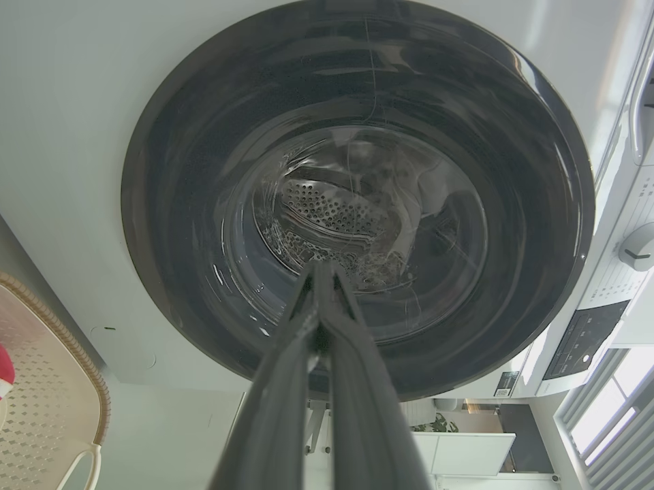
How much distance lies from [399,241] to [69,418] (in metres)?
0.47

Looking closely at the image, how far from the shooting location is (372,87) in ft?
0.98

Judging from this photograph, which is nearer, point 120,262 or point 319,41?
point 319,41

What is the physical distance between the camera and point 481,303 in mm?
418

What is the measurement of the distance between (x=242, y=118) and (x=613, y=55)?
321 mm

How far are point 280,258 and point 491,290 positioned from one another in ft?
0.88

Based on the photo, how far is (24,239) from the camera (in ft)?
1.50

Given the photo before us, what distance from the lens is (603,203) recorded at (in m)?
0.33

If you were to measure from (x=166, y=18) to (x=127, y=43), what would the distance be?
52 mm

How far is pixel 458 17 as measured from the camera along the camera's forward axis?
25.6 centimetres

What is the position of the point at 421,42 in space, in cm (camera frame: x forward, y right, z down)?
(26.9, 7.4, -16.0)

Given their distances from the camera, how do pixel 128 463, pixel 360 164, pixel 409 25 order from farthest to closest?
pixel 128 463
pixel 360 164
pixel 409 25

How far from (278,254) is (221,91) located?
8.15 inches

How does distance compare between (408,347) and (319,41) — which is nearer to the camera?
(319,41)

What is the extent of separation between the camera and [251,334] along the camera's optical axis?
46.2 centimetres

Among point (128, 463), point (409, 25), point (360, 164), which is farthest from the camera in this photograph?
point (128, 463)

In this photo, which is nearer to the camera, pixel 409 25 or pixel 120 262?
pixel 409 25

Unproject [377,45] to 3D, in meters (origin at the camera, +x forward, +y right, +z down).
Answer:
(0.276, 0.041, -0.162)

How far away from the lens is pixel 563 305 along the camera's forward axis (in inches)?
14.42

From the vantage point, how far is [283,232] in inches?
17.10

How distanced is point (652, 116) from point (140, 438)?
3.288 feet

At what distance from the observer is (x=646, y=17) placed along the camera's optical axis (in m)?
0.25

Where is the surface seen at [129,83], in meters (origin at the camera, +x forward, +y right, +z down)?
(0.346, -0.207, -0.171)
